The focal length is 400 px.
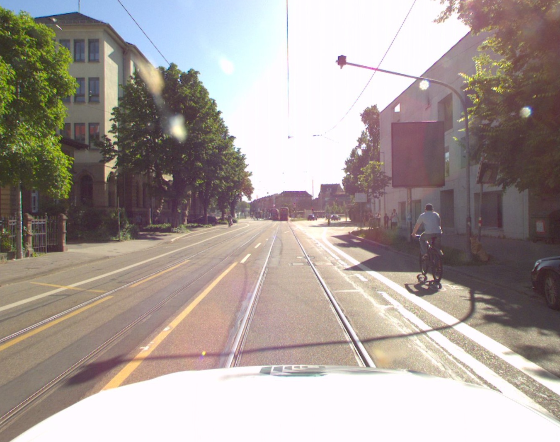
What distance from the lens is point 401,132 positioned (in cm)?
1906

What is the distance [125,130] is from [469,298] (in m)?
35.9

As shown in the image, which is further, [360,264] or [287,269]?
[360,264]

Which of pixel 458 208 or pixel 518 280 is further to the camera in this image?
pixel 458 208

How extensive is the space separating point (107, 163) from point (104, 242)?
656 inches

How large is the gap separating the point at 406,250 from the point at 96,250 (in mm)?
14596

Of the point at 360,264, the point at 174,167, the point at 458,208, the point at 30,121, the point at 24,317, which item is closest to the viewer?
the point at 24,317

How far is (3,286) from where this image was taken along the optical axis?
10.5 m

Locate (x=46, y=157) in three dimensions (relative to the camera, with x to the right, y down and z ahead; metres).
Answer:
(-7.50, -2.03, 13.02)

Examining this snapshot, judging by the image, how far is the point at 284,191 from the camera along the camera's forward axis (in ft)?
237

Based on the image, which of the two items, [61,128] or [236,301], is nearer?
[236,301]

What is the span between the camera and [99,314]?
253 inches

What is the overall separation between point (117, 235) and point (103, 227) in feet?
11.4

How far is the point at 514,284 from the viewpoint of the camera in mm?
8613

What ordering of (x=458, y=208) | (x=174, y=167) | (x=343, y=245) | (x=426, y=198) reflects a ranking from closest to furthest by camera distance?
(x=343, y=245), (x=458, y=208), (x=426, y=198), (x=174, y=167)

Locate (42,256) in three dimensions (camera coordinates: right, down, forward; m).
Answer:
(-9.52, 1.41, 16.37)

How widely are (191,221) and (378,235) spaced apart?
38358 mm

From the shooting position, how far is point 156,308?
22.2 ft

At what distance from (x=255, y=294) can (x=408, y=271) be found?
510 centimetres

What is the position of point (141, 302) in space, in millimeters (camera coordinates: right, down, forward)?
(-2506, 1441, 7330)

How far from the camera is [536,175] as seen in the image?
1332 cm

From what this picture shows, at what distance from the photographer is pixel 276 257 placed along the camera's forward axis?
1542 centimetres

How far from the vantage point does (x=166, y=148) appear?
35445 millimetres
